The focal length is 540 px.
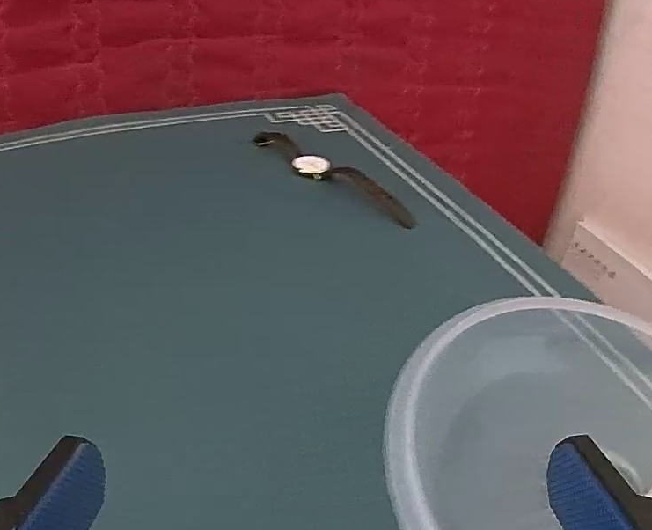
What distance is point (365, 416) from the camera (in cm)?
25.9

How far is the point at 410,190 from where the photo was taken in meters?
0.458

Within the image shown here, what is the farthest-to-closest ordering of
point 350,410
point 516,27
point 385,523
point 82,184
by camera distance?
point 516,27, point 82,184, point 350,410, point 385,523

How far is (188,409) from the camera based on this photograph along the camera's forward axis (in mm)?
250

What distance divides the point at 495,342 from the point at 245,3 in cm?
44.2

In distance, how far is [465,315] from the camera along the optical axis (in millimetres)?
274

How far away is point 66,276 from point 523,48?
693mm

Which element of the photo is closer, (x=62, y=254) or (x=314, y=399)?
(x=314, y=399)

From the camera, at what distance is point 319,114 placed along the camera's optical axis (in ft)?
1.870

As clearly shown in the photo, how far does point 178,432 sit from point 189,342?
0.197ft

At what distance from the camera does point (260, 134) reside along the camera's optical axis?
0.488m

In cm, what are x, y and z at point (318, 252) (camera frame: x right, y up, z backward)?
(-0.5, 0.9, -36.7)

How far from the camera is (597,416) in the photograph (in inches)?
10.66

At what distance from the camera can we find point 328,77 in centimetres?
61.6

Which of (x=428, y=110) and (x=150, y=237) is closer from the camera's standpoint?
(x=150, y=237)

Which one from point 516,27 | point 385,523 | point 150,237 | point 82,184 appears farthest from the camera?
point 516,27

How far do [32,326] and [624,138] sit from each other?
0.912 m

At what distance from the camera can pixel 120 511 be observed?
0.199 meters

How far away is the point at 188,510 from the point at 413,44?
603 millimetres

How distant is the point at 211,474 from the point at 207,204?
0.230m

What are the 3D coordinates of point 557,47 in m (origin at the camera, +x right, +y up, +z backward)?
(0.364, 0.346, -0.751)

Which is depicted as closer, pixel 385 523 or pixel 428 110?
pixel 385 523

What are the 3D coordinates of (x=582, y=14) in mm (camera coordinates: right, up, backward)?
(410, 405, -735)
